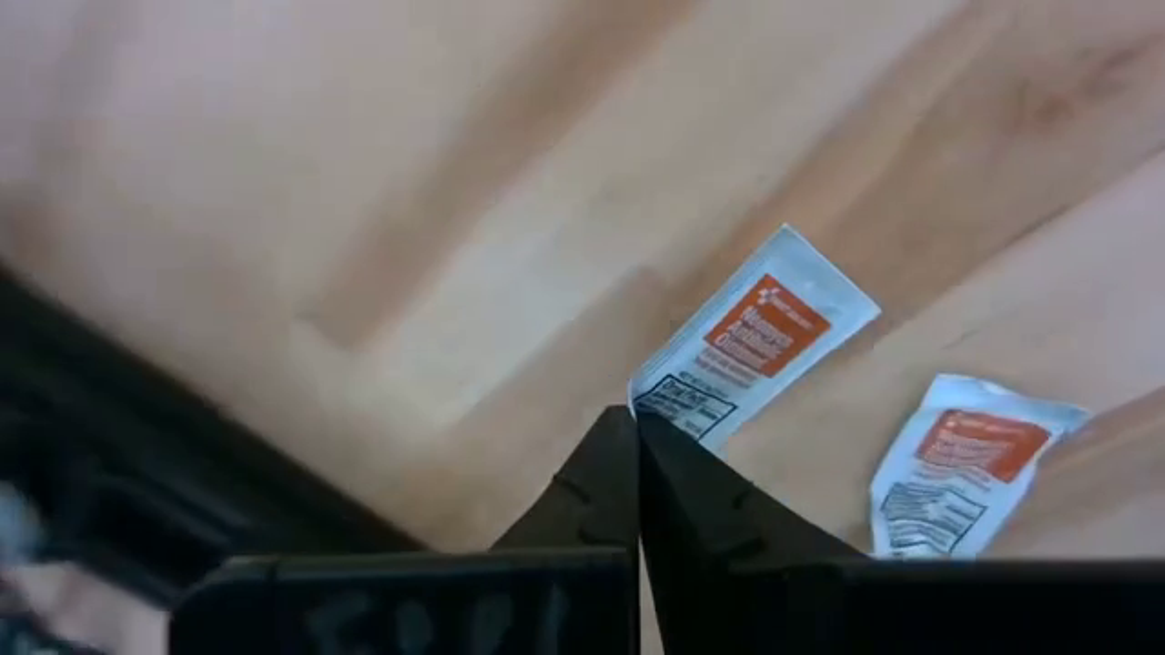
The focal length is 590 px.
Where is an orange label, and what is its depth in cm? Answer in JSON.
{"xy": [770, 326], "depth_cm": 11.3}
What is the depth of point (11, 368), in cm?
14.2
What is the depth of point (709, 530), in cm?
6.5
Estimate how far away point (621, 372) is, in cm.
14.5
